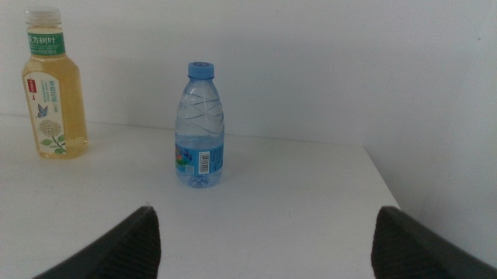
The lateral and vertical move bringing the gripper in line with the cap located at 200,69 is 65 mm left and 3 mm up.
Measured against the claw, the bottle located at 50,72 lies left.
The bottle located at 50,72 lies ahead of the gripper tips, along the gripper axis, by 361 mm.
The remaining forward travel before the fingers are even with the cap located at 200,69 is 325 mm.
